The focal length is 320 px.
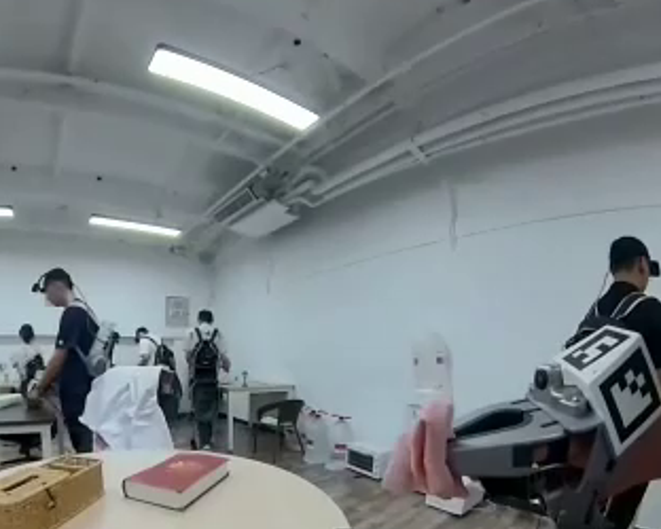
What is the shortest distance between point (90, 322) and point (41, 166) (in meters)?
2.895

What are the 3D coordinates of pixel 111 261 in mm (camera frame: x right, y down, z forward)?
(-3506, -273, 4593)

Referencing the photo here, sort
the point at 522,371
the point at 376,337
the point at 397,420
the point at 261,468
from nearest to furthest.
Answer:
the point at 261,468 → the point at 522,371 → the point at 397,420 → the point at 376,337

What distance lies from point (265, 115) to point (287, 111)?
1.076 metres

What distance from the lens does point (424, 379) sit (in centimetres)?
274.6

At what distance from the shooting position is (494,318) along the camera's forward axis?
265.1 centimetres

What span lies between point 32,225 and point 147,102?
2841 mm

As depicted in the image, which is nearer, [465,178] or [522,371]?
[522,371]

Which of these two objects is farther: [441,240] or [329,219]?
[329,219]

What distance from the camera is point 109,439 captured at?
103.7cm

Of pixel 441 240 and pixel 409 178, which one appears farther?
pixel 409 178

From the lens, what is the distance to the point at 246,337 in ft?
15.778

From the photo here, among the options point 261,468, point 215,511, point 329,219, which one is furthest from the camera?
point 329,219

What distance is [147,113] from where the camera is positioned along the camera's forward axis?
287.2cm

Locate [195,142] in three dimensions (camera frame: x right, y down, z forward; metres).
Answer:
(-1.424, -1.466, 3.572)

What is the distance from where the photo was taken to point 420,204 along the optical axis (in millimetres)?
3390

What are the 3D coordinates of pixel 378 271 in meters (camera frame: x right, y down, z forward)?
(0.495, 0.070, 3.534)

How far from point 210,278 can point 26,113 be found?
4.058 m

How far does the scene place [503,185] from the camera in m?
2.885

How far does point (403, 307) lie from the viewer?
3.226m

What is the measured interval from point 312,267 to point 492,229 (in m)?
2.106

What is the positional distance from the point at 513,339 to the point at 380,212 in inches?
72.64

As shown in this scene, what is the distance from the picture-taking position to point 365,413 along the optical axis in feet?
10.323
